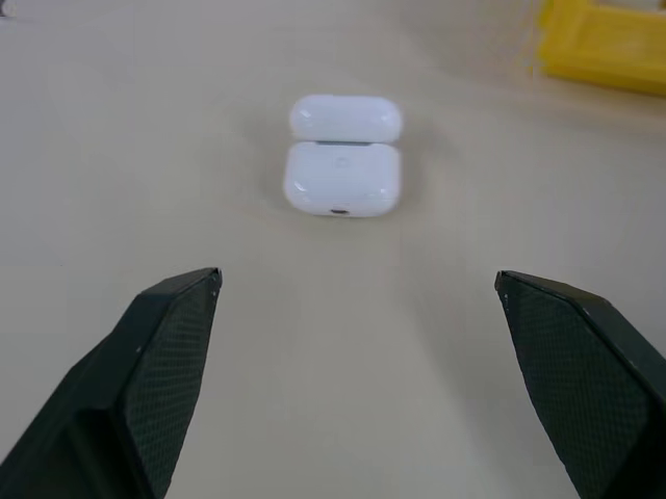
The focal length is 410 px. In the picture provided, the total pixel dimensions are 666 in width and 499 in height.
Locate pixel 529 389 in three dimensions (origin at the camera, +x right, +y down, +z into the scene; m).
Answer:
(0.042, 0.030, 0.087)

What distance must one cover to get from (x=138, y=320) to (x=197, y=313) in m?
0.02

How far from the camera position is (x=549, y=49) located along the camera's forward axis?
0.845 ft

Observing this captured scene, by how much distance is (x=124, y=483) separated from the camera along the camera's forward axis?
0.203ft

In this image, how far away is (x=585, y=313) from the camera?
70 millimetres

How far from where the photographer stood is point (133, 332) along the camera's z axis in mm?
65

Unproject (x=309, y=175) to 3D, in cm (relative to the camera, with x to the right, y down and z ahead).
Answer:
(-1.1, -3.8, 20.7)

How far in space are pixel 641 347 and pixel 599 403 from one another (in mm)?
11

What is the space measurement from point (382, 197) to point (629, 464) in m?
0.16

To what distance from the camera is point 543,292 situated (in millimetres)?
81

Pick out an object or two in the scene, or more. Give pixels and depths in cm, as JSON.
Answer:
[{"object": "case", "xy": [342, 167], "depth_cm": 20.7}]

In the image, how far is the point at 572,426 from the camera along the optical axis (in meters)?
0.07

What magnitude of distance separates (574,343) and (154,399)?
7.1 centimetres

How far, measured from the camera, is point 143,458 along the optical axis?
0.199ft

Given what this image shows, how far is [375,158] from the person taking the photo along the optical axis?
0.21m
